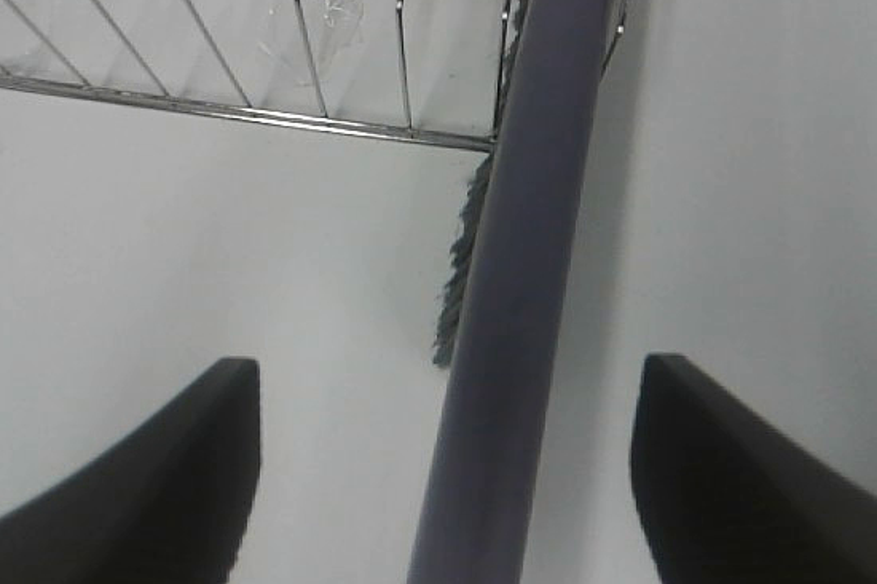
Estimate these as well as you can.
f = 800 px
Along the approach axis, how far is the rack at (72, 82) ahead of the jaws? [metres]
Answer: 0.286
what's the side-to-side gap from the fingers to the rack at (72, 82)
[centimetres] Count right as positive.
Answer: -17.5
